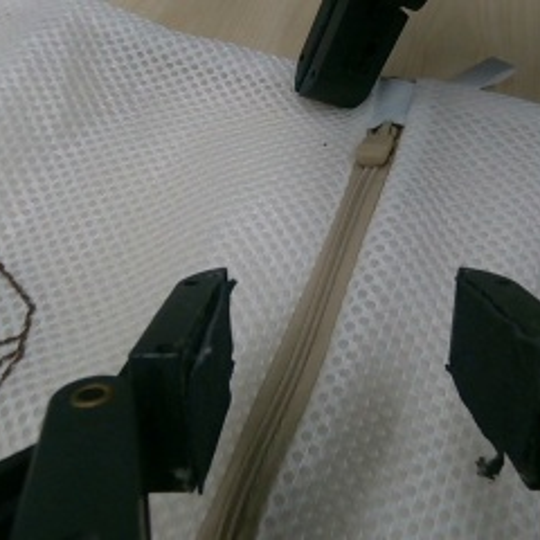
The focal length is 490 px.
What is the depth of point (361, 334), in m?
0.140
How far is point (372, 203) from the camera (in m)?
0.162
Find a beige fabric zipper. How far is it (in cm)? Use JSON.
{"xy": [232, 518], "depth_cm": 11.9}
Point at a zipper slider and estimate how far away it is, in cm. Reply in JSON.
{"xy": [374, 151], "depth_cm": 17.2}
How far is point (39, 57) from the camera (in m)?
0.181
